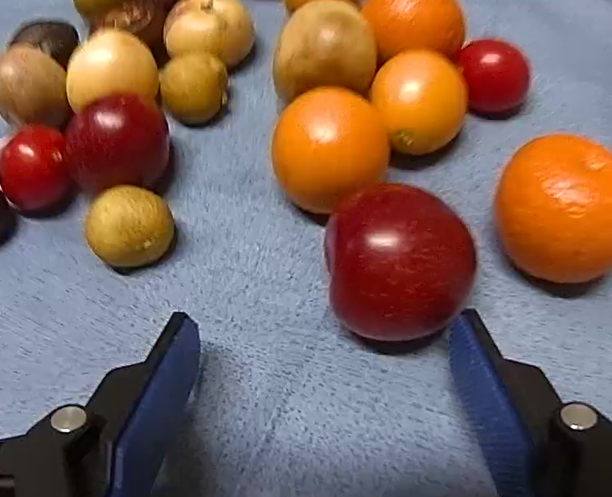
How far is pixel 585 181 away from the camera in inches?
4.64

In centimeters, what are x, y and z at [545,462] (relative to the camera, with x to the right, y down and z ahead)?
(3.8, 3.5, 6.7)

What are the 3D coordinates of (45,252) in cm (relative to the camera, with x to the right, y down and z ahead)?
(-9.2, 0.3, 15.9)

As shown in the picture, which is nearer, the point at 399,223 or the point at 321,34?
the point at 399,223

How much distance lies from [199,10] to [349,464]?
7.14 inches

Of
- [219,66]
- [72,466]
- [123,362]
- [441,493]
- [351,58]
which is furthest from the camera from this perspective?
[219,66]

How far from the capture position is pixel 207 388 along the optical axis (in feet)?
0.42

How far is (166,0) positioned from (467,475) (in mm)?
238

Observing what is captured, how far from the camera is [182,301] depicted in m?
0.15

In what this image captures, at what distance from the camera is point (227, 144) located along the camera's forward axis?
180 millimetres

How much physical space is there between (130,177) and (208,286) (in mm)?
44

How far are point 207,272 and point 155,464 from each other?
0.07 m

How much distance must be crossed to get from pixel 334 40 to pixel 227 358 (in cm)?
10.7

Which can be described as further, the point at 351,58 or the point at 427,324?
the point at 351,58

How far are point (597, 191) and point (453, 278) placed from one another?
0.05 m

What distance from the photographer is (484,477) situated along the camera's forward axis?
0.359 ft

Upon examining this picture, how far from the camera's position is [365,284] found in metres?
0.12

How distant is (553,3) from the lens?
0.22 metres

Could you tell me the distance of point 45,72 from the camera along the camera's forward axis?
168 millimetres

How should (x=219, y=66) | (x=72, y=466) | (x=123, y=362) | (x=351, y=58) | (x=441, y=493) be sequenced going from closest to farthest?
(x=72, y=466) < (x=441, y=493) < (x=123, y=362) < (x=351, y=58) < (x=219, y=66)

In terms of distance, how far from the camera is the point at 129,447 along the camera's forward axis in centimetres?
7.6

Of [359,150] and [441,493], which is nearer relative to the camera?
[441,493]

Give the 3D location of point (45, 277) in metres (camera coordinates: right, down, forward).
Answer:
(-0.088, 0.012, 0.152)
